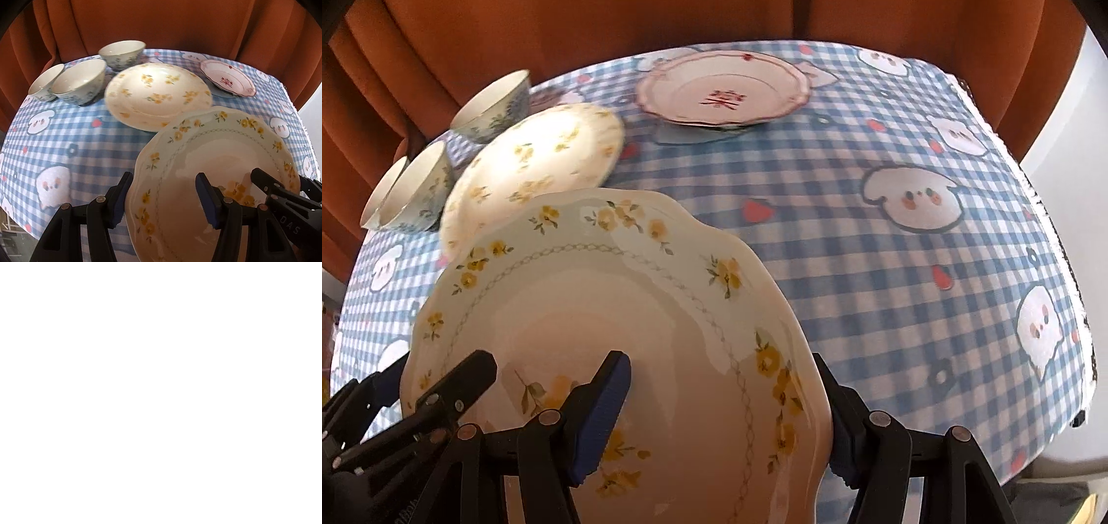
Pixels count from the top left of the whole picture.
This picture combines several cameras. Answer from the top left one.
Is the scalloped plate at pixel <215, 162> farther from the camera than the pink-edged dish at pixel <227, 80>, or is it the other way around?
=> The pink-edged dish.
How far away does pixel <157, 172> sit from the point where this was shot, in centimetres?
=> 11.7 cm.
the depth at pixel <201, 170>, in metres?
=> 0.131 m.
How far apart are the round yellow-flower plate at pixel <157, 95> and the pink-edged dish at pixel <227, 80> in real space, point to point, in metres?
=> 0.227 m.
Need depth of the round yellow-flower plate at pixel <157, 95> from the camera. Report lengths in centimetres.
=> 25.9 cm.
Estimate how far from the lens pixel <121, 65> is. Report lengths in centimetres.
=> 27.9 cm.
